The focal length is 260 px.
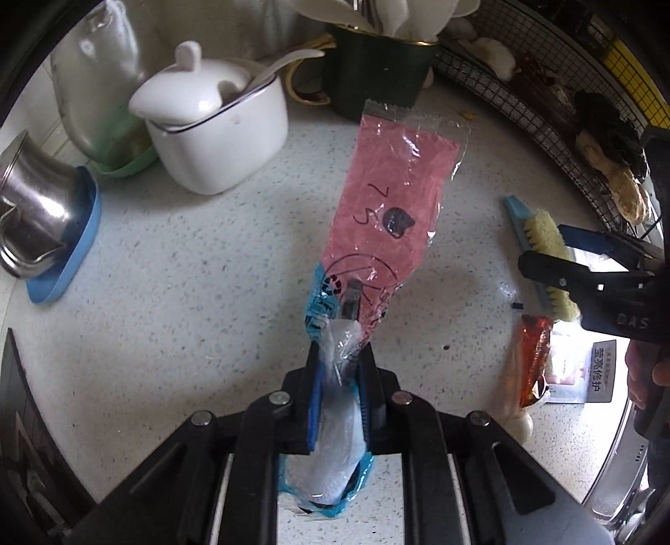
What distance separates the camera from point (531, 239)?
14.8cm

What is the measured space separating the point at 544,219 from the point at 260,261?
0.206 meters

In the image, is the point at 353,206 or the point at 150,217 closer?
the point at 353,206

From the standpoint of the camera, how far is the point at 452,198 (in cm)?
17.3

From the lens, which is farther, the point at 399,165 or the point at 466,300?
the point at 466,300

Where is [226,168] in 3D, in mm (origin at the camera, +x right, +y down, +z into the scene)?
(-72, -72, 141)

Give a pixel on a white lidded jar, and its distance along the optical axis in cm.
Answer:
(210, 122), 10.8 cm

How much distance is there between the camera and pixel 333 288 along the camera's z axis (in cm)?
11.7

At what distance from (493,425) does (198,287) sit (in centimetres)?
16.1

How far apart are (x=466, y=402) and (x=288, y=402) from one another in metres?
0.120

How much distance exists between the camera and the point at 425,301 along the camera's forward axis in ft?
0.490

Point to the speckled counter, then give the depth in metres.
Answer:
(189,260), 0.143 metres

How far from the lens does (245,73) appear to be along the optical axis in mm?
107

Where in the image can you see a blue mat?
(77,252)

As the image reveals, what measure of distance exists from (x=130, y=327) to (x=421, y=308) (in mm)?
192

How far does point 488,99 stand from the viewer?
189 mm

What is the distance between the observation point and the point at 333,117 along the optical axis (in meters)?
0.185

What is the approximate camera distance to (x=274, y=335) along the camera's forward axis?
0.137m

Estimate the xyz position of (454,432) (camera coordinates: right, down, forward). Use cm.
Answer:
(3.7, 4.8, 6.4)

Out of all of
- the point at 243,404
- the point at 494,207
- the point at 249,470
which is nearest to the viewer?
the point at 249,470

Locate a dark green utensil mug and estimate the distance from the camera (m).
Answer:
(377, 71), 0.141 m
